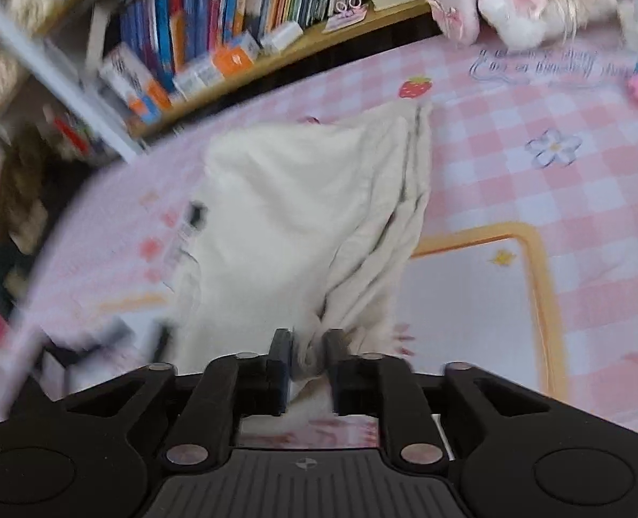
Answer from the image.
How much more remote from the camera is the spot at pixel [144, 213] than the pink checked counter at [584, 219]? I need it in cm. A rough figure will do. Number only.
31
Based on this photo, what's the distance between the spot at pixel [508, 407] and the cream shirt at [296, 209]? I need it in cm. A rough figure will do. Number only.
27
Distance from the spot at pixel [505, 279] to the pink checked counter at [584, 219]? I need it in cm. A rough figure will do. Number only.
7
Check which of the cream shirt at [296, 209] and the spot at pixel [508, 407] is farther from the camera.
cream shirt at [296, 209]
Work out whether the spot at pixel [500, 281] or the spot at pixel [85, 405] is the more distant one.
spot at pixel [500, 281]
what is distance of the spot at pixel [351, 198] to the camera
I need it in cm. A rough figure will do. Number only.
30
